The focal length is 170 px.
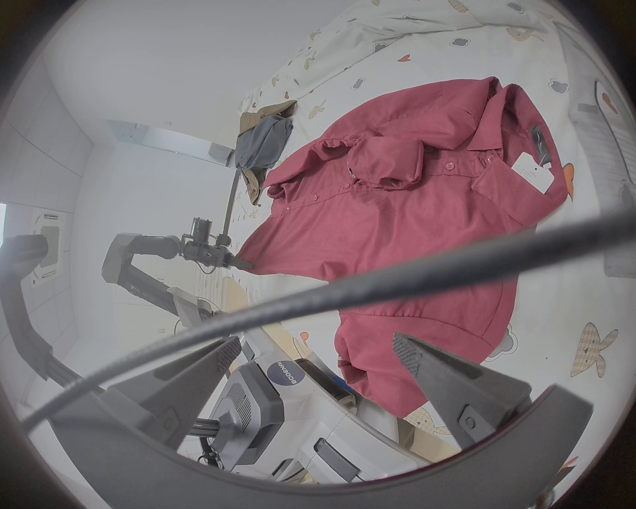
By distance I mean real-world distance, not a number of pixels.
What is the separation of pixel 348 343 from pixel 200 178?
3.858 meters

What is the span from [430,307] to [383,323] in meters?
0.058

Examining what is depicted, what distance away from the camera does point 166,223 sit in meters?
2.417

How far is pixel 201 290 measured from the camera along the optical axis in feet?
7.826

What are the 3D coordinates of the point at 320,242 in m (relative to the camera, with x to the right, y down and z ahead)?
(0.008, -0.026, 0.365)

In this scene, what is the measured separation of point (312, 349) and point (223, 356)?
0.324 metres

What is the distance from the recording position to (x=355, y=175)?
0.254 metres

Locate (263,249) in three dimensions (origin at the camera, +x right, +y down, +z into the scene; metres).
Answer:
(-0.161, -0.016, 0.510)

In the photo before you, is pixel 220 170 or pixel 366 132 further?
pixel 220 170

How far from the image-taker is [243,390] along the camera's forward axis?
0.261 meters

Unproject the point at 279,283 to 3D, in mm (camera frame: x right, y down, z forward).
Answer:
(-110, 85, 498)

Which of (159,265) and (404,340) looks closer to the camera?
(404,340)

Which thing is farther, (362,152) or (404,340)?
(362,152)

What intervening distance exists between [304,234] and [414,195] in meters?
0.262

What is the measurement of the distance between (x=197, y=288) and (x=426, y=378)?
119.17 inches

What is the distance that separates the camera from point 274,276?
53.0 centimetres

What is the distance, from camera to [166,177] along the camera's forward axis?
239.3 cm

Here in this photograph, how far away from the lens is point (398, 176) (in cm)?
20.3

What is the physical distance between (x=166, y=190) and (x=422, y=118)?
3.782 m

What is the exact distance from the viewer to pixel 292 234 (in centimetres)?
44.9

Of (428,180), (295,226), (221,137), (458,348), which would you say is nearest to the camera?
(458,348)

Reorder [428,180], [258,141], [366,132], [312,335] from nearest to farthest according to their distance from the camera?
[428,180], [366,132], [312,335], [258,141]

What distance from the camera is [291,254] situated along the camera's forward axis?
430 mm
